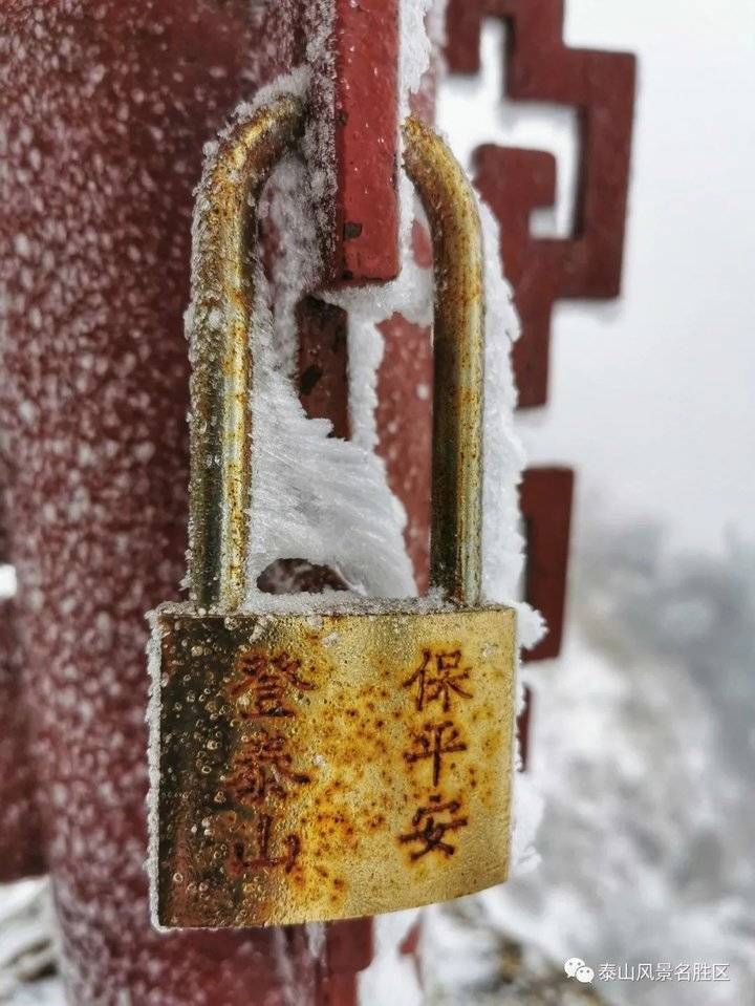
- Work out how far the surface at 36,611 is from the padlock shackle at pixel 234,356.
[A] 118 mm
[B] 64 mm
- [B] 64 mm
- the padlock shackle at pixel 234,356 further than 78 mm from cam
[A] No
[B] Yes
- [B] Yes
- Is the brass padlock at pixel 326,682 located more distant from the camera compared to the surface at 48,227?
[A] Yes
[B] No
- [B] No
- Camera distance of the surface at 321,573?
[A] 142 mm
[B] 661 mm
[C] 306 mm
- [A] 142 mm
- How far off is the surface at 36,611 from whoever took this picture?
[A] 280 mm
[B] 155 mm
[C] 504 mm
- [B] 155 mm
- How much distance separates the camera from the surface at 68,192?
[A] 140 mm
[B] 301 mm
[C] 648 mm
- [A] 140 mm
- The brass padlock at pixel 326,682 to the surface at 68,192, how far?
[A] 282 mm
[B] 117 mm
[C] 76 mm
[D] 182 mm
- [C] 76 mm
